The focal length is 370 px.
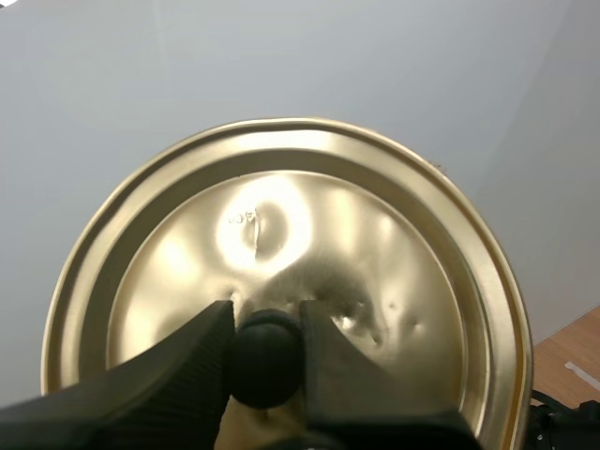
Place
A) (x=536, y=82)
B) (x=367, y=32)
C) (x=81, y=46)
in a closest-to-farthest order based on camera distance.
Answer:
(x=81, y=46) → (x=367, y=32) → (x=536, y=82)

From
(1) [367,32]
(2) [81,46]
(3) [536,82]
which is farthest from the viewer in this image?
(3) [536,82]

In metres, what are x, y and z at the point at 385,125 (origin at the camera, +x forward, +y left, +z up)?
(0.466, -0.101, 0.127)

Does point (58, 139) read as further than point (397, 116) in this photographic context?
No

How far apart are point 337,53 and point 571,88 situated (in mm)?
347

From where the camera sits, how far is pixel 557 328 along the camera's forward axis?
0.63 meters

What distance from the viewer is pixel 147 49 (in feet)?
1.24

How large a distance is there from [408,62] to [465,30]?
0.281 feet

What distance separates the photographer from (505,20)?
0.46m

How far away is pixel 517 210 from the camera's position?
0.55 m

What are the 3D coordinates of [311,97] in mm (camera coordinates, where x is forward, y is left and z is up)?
(434, -6, 151)

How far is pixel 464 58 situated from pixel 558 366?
49.4cm

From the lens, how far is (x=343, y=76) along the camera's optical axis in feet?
1.43

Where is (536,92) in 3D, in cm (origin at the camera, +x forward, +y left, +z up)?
(49.9, -31.8, 18.2)

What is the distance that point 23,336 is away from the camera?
0.43 metres

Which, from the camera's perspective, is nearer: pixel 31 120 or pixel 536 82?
pixel 31 120

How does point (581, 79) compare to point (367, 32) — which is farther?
point (581, 79)

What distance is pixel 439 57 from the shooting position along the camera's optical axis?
456 millimetres

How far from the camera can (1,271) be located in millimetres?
408

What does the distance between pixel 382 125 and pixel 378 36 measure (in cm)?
10.4

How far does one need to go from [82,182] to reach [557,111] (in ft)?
2.06

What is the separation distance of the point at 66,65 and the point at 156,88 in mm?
86

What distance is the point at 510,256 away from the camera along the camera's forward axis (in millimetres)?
570
